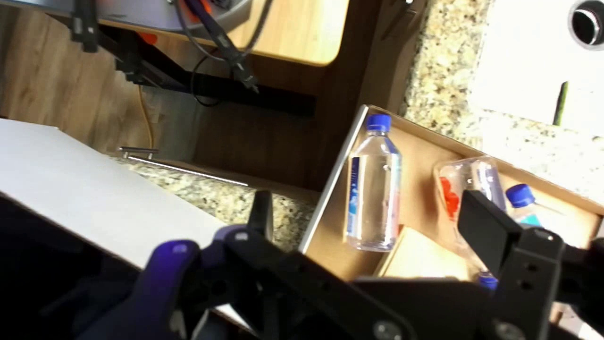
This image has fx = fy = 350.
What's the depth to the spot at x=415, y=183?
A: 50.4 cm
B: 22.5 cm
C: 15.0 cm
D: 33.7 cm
A
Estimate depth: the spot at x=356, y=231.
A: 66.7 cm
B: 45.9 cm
B
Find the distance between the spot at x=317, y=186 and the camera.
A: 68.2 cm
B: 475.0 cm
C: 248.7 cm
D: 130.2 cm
D
